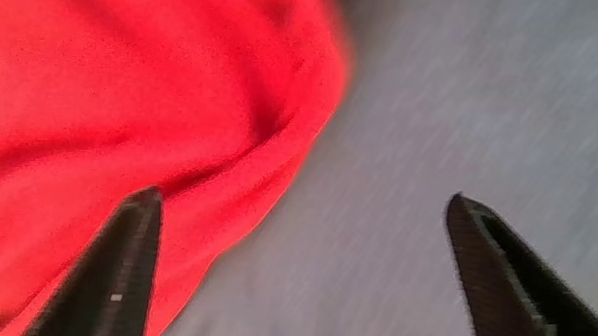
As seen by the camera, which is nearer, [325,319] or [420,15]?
[420,15]

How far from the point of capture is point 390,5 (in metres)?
0.148

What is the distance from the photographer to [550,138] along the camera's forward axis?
0.515 ft

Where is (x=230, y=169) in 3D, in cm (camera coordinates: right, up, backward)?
(-2.3, -0.1, -16.7)

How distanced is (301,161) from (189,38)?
0.053 metres

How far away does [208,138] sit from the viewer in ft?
0.542

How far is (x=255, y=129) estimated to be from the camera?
16.4 centimetres

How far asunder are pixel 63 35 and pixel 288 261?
0.112 m

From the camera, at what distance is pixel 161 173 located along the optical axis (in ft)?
0.559

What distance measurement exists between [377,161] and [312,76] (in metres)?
0.037

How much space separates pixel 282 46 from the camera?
15.1cm

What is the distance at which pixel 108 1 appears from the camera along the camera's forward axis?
148 millimetres

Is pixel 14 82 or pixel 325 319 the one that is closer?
pixel 14 82

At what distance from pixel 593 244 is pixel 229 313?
142 millimetres

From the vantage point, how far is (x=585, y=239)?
0.170 m

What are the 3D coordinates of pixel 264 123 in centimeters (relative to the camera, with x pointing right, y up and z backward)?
(-1.2, 1.4, -16.4)

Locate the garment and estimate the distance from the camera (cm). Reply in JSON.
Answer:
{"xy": [37, 79], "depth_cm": 15.7}
